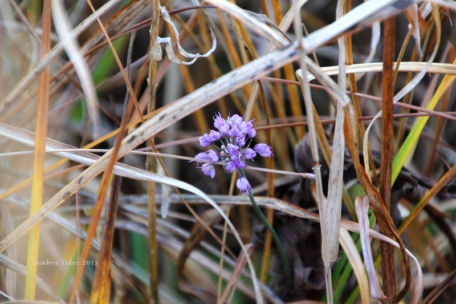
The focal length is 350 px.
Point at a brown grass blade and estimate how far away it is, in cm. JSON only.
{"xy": [387, 149], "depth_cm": 15.2}
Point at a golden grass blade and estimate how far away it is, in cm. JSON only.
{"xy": [310, 216], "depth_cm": 16.9}
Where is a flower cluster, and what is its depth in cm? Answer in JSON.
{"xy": [231, 147], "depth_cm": 15.5}
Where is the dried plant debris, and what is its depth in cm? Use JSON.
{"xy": [169, 45], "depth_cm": 15.3}
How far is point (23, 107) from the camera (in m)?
0.226
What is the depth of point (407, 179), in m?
0.191
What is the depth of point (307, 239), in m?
0.218
